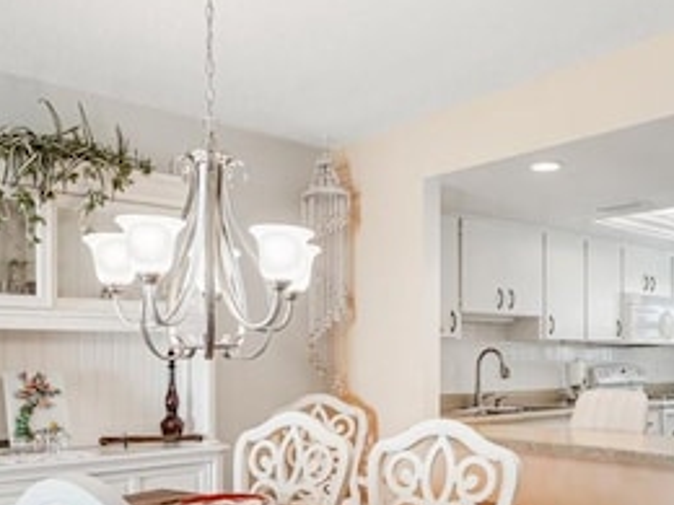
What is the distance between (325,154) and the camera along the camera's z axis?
171 inches

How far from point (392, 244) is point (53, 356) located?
169 centimetres

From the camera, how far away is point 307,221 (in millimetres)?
4220

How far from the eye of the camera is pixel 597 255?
587cm

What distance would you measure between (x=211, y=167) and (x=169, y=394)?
1.68m

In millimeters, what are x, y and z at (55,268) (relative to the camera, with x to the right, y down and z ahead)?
(-1095, 79, 3105)

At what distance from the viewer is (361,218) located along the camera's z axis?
4.13m

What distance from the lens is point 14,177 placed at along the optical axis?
118 inches

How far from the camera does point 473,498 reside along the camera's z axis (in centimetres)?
219

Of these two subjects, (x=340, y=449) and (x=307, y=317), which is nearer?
(x=340, y=449)

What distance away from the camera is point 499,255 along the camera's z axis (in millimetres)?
5076

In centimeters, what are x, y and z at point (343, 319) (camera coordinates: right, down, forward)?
(4, 37, 403)

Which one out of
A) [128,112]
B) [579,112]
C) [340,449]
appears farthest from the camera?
[128,112]

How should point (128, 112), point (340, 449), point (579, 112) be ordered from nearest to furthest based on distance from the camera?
point (340, 449), point (579, 112), point (128, 112)

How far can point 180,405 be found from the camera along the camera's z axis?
354 cm

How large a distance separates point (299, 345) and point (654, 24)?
2308mm

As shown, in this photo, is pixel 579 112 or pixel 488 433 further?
pixel 488 433

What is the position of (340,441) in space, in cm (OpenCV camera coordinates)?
(2, 66, 258)

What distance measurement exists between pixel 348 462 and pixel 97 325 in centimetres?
122

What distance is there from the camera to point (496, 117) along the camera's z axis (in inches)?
137

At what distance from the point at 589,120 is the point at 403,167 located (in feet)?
3.58

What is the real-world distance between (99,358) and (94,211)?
68 cm
